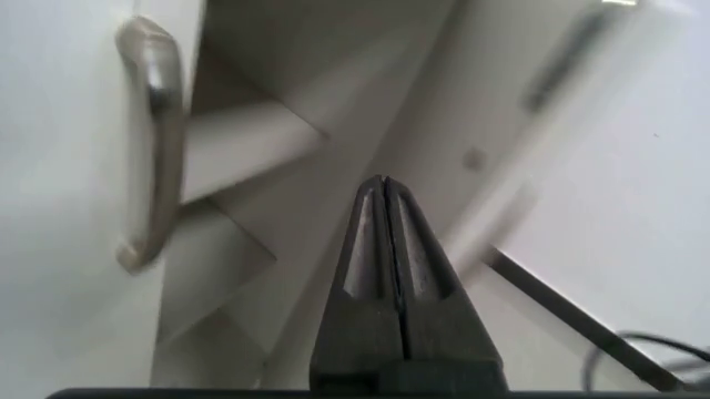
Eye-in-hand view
1. Distance of the surface at (605, 263) relative to the surface at (679, 185) in m?
0.294 metres
2. Distance of the surface at (524, 226) relative to the surface at (563, 212) in m?
0.123 metres
3. Distance of the surface at (665, 157) relative to the surface at (586, 314) in m?
0.530 metres
4. Please identify which of the surface at (679, 185) and the surface at (507, 333) is nearest the camera.
the surface at (679, 185)
5. Depth reading at the surface at (586, 314) in m?
1.139 metres
6. Find the distance between the surface at (524, 226) and the camera. [m]
1.168 metres
7. How much further from the lens than the surface at (665, 157) is the surface at (563, 212) in m?
0.177 metres
8. Estimate the distance between the camera and the surface at (605, 263). [m]
1.086 metres
